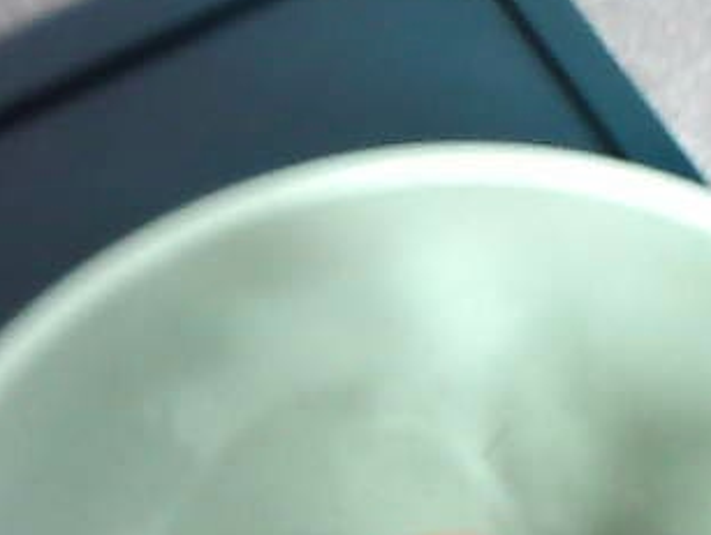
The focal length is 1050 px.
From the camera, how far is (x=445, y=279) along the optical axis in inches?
5.70

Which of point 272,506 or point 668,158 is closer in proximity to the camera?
point 272,506

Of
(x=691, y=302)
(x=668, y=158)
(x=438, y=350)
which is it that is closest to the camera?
(x=691, y=302)

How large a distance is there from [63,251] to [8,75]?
0.106 feet

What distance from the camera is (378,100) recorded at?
0.195m

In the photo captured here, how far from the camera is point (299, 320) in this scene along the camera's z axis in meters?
0.146

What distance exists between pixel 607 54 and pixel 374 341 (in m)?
0.078

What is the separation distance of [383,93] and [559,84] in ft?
0.107

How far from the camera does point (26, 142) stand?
0.192 metres

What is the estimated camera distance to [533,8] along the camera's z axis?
0.647ft

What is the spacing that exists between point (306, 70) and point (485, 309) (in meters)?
0.069

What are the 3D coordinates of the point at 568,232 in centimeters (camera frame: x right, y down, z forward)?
(2.7, -0.5, 13.5)

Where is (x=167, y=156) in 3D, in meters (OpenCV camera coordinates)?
(-0.032, -0.019, 0.191)

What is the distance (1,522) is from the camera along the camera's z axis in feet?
0.413

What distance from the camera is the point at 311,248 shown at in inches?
5.32

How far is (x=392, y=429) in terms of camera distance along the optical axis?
0.163m

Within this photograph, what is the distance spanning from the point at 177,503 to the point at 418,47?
0.095 m

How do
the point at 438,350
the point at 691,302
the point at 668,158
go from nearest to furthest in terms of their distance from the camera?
1. the point at 691,302
2. the point at 438,350
3. the point at 668,158

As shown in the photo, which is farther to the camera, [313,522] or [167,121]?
[167,121]

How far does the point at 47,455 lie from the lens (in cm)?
12.9

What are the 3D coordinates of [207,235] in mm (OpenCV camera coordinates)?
(-17, -4, 127)
